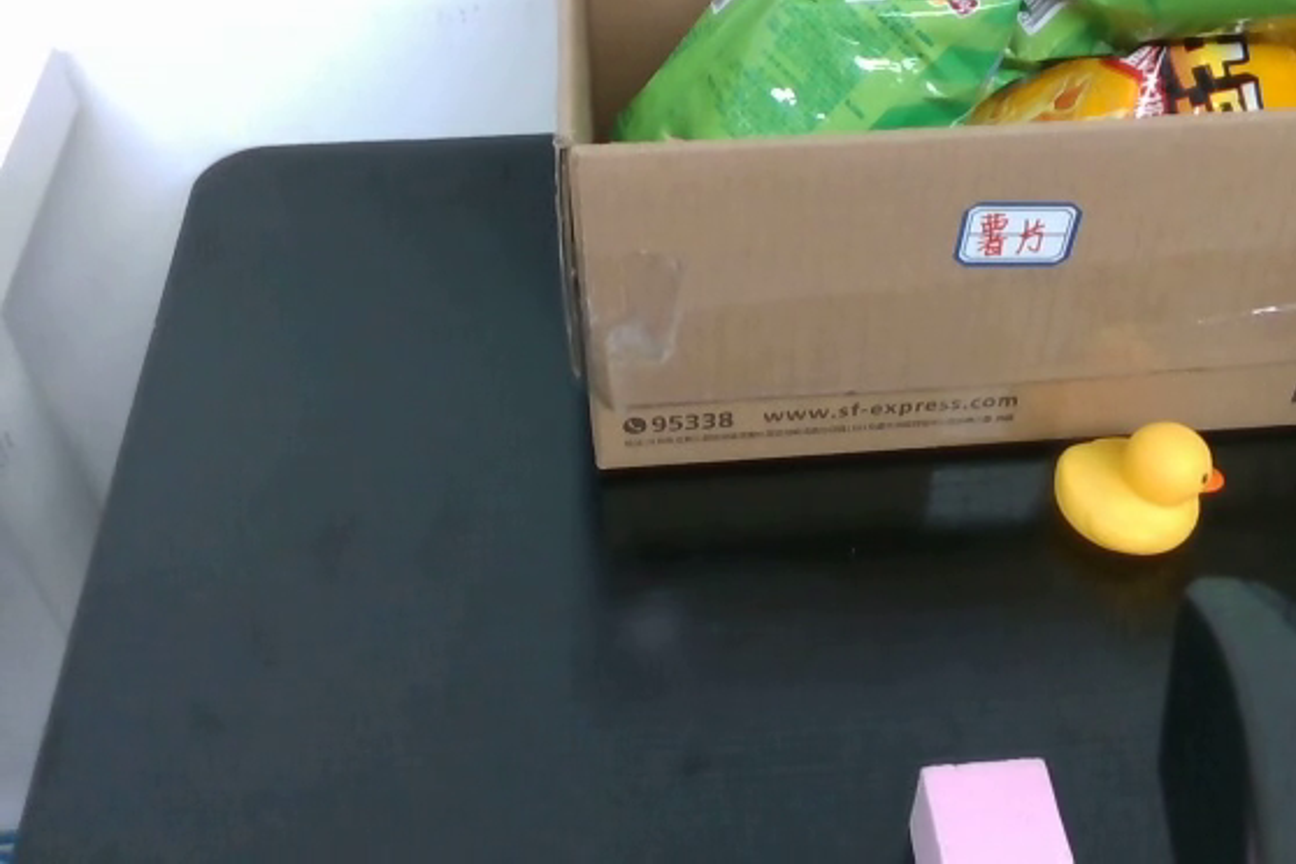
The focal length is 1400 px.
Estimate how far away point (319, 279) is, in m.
0.596
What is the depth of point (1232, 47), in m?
0.514
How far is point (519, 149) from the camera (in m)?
0.663
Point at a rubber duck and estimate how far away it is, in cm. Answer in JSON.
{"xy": [1127, 493], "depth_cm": 49.4}
